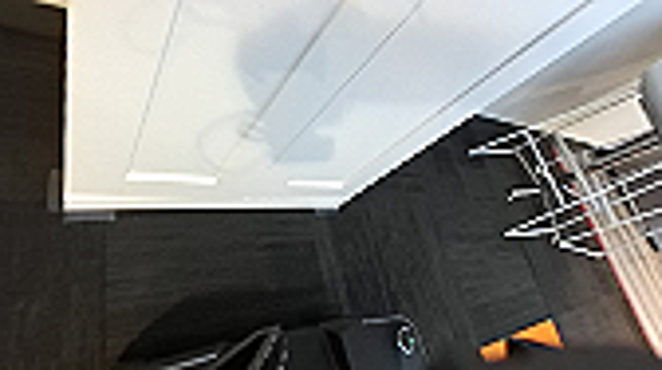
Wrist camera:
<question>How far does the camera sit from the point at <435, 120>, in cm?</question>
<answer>82.1 cm</answer>
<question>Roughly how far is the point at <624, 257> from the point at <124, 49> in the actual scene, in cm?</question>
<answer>305.1 cm</answer>
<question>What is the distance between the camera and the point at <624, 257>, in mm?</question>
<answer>2380 mm</answer>
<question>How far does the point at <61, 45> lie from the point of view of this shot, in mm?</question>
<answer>950 mm</answer>
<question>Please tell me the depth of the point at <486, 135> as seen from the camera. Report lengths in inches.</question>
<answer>82.5 in</answer>
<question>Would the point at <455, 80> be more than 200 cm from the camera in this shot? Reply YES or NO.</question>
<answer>NO</answer>
